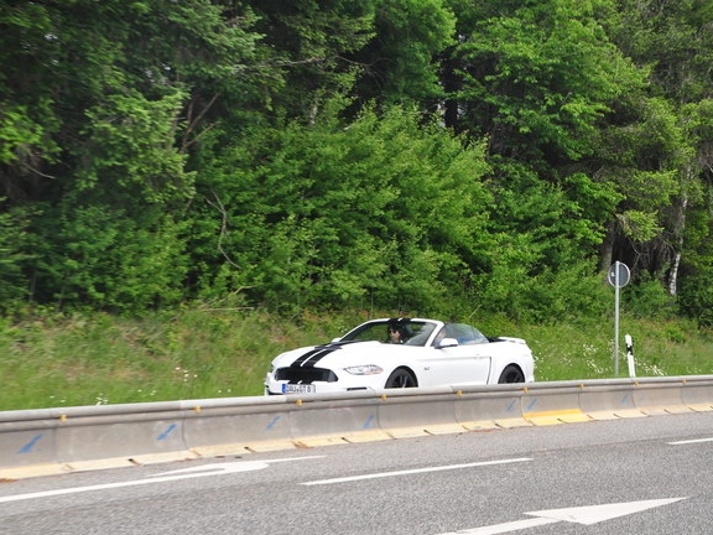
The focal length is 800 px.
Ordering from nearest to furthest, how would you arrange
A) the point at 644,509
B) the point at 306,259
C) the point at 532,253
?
the point at 644,509 < the point at 306,259 < the point at 532,253

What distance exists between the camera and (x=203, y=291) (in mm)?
17328

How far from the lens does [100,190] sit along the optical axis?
1545 cm

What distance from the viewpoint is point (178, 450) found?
8530mm

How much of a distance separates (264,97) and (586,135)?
1371 centimetres

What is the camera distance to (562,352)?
71.9 ft

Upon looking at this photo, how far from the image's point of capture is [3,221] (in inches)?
537

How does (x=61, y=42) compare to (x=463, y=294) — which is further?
(x=463, y=294)

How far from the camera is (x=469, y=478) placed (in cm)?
742

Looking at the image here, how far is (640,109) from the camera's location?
1178 inches

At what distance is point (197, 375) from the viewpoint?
1439 cm

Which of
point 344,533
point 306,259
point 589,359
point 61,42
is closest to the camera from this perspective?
point 344,533

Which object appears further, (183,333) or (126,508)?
(183,333)

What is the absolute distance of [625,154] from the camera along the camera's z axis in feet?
97.0

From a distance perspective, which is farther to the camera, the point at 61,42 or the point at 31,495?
the point at 61,42

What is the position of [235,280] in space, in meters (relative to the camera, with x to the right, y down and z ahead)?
(-2.71, 0.29, 17.91)

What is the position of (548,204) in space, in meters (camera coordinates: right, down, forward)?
(6.62, -2.15, 27.55)

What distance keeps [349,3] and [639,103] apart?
1373 cm

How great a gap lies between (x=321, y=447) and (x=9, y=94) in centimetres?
891

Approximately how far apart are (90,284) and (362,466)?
8681 mm

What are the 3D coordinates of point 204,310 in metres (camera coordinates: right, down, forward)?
(-3.22, 0.91, 16.99)

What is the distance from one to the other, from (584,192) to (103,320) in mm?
19438

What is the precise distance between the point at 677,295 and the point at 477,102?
1265 centimetres
